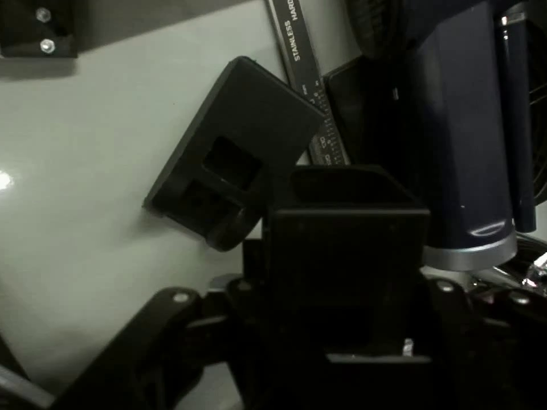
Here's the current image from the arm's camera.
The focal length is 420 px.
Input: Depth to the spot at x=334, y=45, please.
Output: The spot at x=334, y=45 appears at a camera distance of 21.7 centimeters.
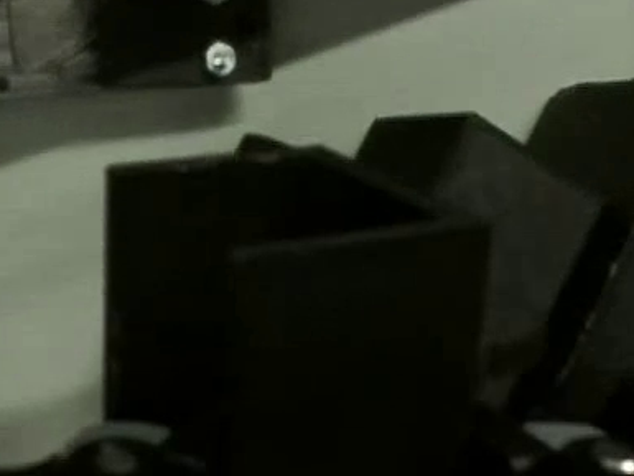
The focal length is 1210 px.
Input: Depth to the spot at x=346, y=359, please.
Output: The spot at x=346, y=359 appears at a camera distance of 13.4 centimeters.
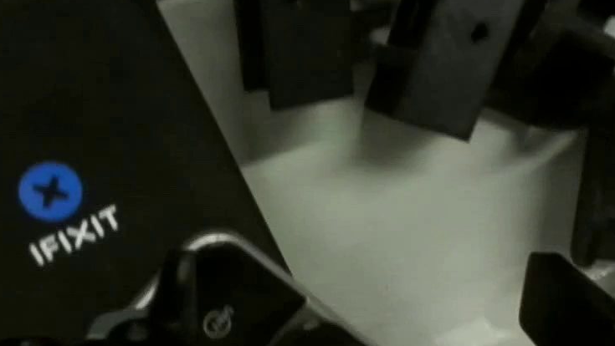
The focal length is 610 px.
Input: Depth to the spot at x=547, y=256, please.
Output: The spot at x=547, y=256 appears at a camera distance of 15.6 centimeters.
